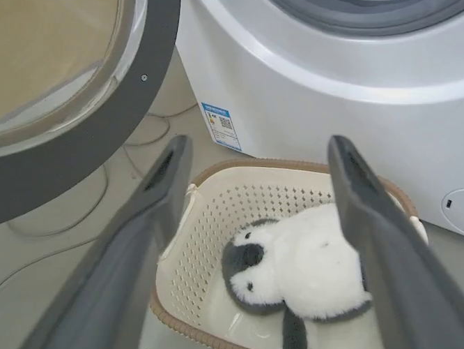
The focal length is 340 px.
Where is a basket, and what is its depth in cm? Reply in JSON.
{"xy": [244, 190], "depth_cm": 53.0}
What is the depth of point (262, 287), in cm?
43.0
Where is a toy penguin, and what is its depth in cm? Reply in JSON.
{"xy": [290, 260], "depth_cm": 41.6}
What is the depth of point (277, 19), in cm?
45.0
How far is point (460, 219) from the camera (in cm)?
46.1
